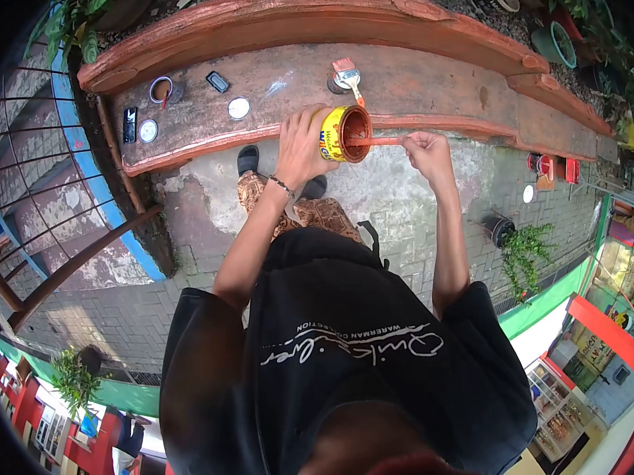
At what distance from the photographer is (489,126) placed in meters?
0.986

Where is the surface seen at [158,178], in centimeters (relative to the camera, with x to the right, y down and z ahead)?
(-92.6, -33.8, 115.7)

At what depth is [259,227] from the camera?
400 millimetres

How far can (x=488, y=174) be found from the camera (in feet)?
5.054

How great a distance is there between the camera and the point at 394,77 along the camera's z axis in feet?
2.829

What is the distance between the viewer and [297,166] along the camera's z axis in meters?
0.411

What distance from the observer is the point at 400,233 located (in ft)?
5.184

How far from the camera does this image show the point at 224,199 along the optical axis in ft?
4.351

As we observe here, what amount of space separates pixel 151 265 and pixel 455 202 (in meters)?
1.454

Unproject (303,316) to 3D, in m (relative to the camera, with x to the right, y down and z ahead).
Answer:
(-0.017, 0.096, 0.285)

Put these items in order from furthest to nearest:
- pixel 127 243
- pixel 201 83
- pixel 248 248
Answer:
pixel 127 243 → pixel 201 83 → pixel 248 248

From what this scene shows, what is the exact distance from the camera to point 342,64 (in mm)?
696

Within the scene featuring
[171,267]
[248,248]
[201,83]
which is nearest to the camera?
[248,248]

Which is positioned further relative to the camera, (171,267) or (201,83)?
(171,267)

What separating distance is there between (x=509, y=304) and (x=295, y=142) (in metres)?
3.507

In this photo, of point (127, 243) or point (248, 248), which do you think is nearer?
point (248, 248)

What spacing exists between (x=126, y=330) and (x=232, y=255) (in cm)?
208.6

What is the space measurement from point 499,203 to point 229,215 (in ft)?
6.898

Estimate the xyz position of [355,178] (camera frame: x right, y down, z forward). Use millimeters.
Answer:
(228, -355, 1424)

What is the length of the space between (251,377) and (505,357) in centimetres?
27.7

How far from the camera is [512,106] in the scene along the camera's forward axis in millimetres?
951

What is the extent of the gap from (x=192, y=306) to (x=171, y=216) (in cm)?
124.8

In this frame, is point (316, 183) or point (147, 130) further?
point (316, 183)
